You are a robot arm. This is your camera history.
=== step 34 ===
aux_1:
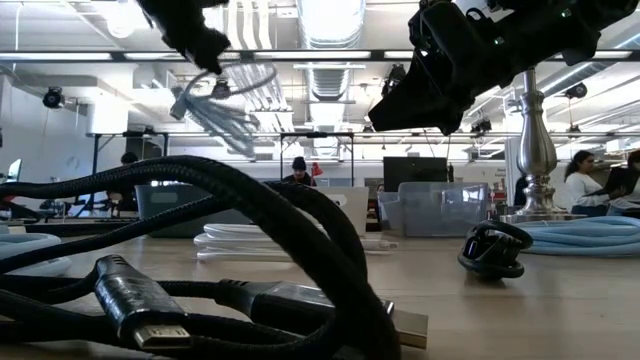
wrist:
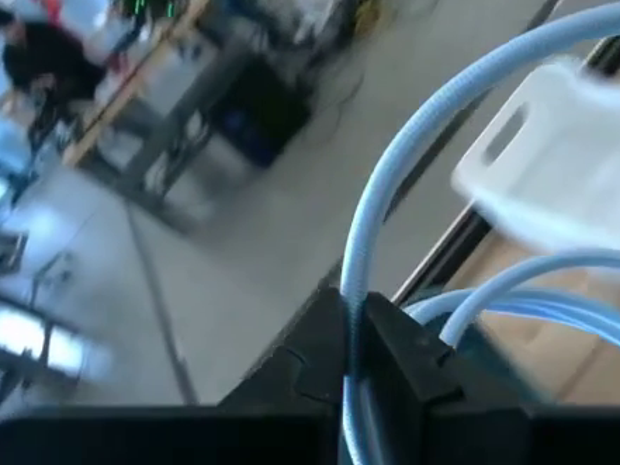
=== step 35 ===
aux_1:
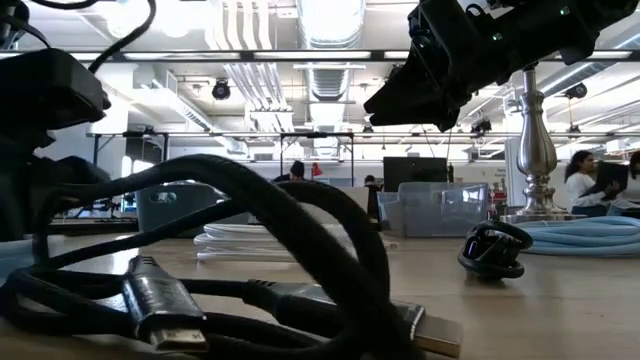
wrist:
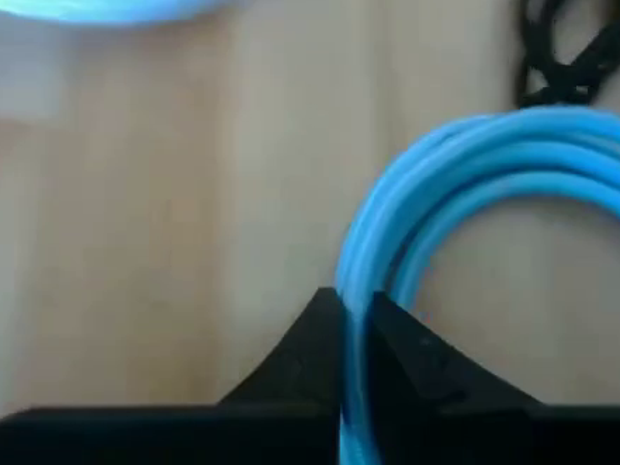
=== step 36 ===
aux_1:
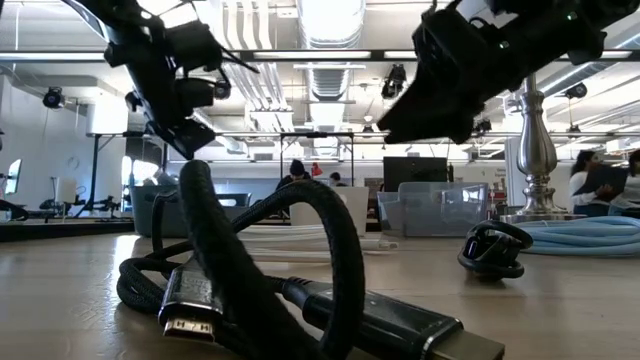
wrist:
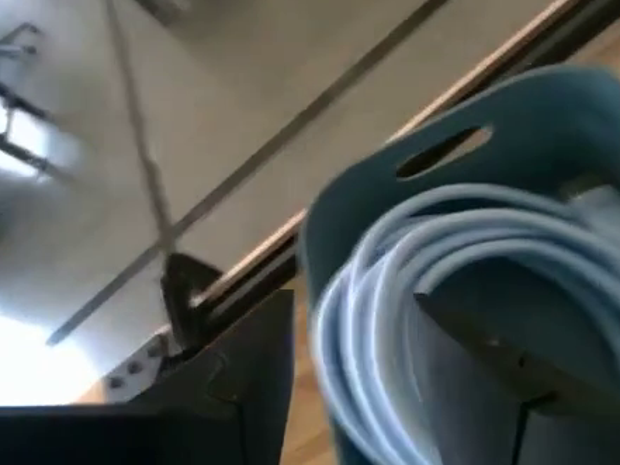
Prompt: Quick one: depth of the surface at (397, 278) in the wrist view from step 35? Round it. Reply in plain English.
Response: Judging by eye, the surface at (397, 278) in the wrist view from step 35 is 0.1 metres from the camera.

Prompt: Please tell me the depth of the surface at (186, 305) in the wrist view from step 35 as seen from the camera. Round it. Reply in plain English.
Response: The estimated depth of the surface at (186, 305) in the wrist view from step 35 from the camera is 0.1 metres.

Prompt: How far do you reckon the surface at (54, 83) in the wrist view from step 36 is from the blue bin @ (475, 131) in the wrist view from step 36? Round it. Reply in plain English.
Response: The blue bin @ (475, 131) in the wrist view from step 36 lies at a distance from the surface at (54, 83) in the wrist view from step 36 of about 3.5 metres.

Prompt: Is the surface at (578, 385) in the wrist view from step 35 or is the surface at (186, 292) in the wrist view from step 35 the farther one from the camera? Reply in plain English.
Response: For the surface at (578, 385) in the wrist view from step 35 versus the surface at (186, 292) in the wrist view from step 35, the deeper object is the surface at (578, 385) in the wrist view from step 35.

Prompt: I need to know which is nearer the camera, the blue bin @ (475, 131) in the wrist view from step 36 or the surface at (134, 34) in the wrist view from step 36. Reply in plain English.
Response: For the blue bin @ (475, 131) in the wrist view from step 36 versus the surface at (134, 34) in the wrist view from step 36, closer to the camera is the blue bin @ (475, 131) in the wrist view from step 36.

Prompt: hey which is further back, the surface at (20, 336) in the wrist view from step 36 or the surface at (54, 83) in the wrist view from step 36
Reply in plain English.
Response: Ranking the surface at (20, 336) in the wrist view from step 36 and the surface at (54, 83) in the wrist view from step 36 by depth, the farther comes out as the surface at (54, 83) in the wrist view from step 36.

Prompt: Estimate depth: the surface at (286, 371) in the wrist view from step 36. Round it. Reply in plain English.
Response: The depth of the surface at (286, 371) in the wrist view from step 36 is 0.1 metres.

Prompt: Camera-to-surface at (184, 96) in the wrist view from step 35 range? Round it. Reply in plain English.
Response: Judging by eye, the surface at (184, 96) in the wrist view from step 35 is 0.1 metres from the camera.

